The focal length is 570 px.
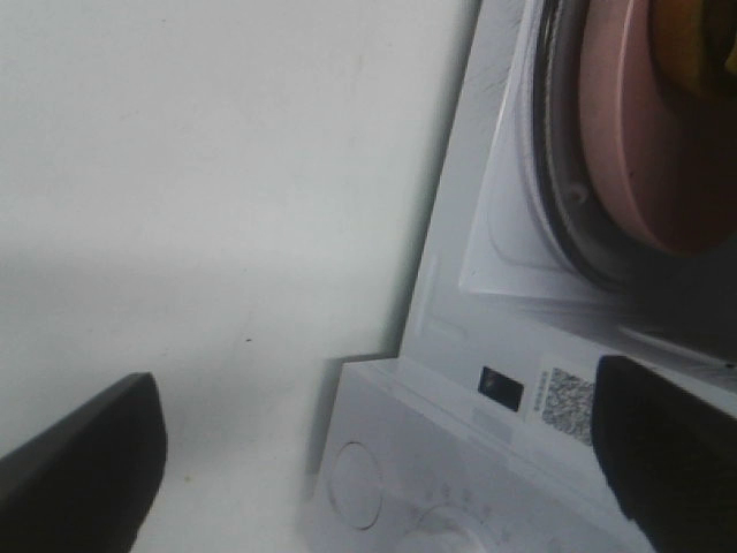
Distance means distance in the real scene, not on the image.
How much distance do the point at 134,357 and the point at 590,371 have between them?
0.169 metres

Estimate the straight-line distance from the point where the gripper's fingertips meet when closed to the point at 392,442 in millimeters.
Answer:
126

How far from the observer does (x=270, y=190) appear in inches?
9.61

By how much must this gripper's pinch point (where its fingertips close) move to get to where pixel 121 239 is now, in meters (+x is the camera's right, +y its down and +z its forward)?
(-0.091, -0.037, 0.092)

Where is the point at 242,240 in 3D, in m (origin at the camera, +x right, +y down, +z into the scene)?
(-0.053, -0.006, 0.242)

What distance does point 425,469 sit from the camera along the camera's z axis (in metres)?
0.222

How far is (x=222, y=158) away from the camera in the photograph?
0.228 meters

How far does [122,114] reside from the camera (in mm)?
203

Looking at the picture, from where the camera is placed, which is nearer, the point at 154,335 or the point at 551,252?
the point at 154,335

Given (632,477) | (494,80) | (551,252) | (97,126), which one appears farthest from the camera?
(551,252)

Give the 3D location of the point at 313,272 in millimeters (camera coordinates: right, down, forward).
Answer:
(-25, 8, 267)

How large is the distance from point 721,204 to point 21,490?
0.352m

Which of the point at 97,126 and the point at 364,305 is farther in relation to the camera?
the point at 364,305

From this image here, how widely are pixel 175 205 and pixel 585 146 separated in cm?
18.9

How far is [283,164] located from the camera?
24.5cm

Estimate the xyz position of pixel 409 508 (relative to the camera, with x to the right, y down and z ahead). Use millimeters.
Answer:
(16, 98, 225)

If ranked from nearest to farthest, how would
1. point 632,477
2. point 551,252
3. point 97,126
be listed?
1. point 632,477
2. point 97,126
3. point 551,252

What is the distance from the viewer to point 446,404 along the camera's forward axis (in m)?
0.233

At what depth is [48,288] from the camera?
20.2cm

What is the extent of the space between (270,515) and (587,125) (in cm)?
24.3

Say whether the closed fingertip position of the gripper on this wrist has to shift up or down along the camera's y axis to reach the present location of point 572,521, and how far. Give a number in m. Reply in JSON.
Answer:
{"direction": "down", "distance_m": 0.049}

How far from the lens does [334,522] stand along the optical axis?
0.257 meters

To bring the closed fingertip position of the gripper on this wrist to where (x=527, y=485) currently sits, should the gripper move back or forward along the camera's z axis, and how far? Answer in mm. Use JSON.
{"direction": "forward", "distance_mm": 69}

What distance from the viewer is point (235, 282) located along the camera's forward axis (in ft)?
0.803

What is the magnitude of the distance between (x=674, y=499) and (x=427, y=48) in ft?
0.752

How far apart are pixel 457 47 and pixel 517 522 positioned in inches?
8.38

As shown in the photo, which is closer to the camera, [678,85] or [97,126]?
[97,126]
